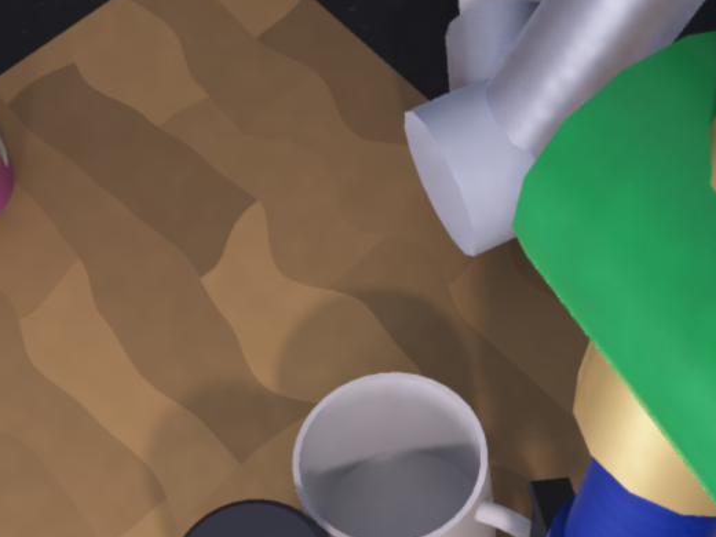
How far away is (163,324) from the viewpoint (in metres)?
1.002

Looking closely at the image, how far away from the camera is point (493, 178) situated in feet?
2.980

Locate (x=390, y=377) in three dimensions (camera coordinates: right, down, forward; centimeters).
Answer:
(1.5, 5.2, 87.5)

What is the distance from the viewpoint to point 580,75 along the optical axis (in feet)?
2.858

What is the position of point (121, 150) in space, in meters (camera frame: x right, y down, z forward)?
(-0.136, -0.068, 1.067)

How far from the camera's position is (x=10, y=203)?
105.5 centimetres

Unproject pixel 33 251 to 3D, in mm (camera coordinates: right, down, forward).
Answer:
(-182, -10, 1036)

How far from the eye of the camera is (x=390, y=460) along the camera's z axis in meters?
0.940

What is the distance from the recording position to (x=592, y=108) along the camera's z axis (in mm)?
538

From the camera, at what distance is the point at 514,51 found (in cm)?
90.2

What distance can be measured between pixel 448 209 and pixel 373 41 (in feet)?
0.579

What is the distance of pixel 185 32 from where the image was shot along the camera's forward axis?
1108 millimetres

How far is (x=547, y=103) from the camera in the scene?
34.95 inches
